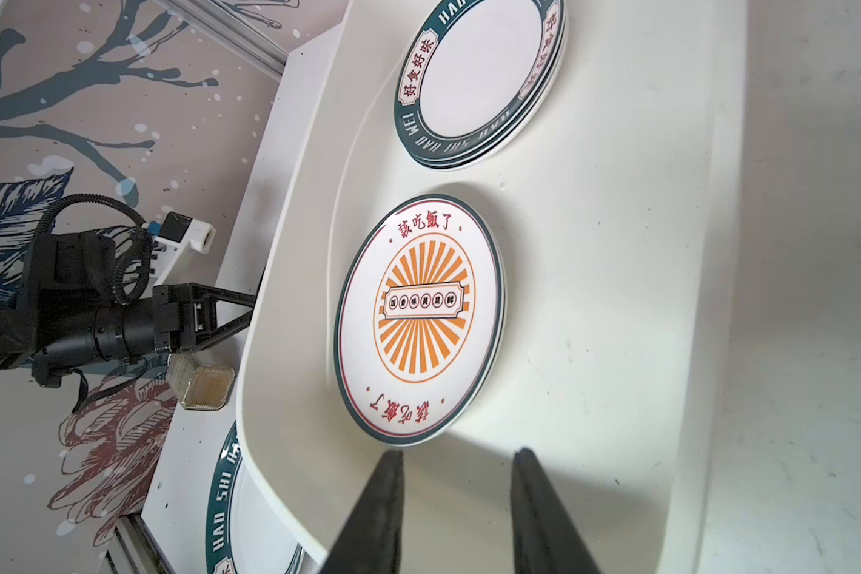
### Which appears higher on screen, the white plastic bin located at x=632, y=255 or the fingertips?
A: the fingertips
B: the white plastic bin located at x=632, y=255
B

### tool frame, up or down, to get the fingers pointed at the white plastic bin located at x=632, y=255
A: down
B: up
A

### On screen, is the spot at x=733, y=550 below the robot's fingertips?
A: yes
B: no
A

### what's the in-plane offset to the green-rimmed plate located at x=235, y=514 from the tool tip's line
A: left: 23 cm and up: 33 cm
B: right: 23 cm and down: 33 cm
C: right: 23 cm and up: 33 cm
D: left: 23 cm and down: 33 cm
D

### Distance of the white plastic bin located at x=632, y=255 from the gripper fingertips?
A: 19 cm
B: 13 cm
A

